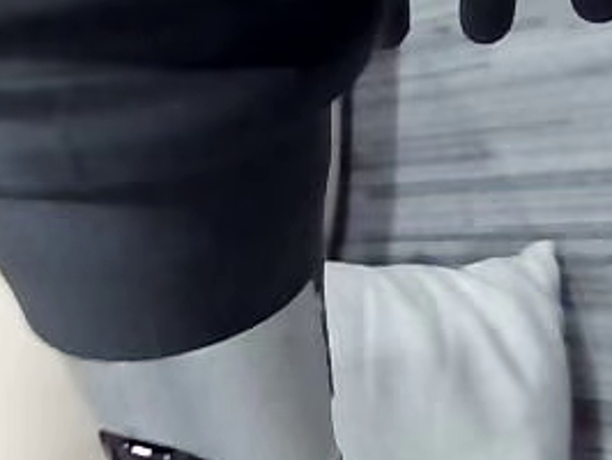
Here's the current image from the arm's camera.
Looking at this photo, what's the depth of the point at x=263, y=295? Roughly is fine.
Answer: 7 cm
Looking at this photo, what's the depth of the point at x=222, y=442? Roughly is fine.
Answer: 8 cm
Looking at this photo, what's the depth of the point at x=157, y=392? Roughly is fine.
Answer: 7 cm
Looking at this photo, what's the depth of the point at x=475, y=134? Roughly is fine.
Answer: 67 cm
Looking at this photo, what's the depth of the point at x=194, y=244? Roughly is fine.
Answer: 6 cm
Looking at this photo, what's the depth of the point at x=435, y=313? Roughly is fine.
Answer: 52 cm
